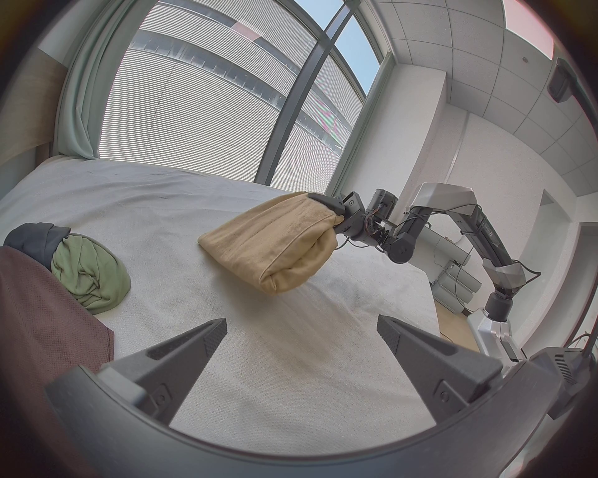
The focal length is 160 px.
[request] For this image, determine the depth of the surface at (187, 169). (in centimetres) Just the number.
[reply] 87.1
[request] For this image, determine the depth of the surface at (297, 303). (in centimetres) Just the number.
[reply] 28.8
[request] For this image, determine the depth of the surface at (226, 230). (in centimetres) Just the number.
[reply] 27.8
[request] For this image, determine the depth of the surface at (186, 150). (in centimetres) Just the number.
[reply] 88.5
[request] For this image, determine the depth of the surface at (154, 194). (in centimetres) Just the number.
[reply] 39.4
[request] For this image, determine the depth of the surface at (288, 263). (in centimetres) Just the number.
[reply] 19.2
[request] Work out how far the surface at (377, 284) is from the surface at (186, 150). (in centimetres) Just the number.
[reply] 134.5
